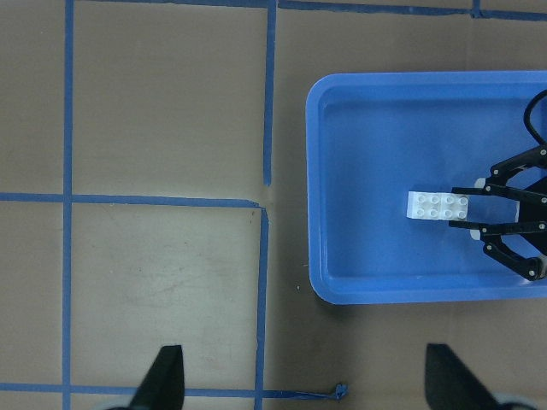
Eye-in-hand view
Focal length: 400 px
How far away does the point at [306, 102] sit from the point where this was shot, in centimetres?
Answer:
44.8 cm
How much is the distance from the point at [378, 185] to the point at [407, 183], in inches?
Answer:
1.4 in
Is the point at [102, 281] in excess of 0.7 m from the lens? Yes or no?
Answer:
no
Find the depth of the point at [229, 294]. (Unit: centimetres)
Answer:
49.2 cm
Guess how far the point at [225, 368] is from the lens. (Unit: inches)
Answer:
19.6 in
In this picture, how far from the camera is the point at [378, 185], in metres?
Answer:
0.487 m
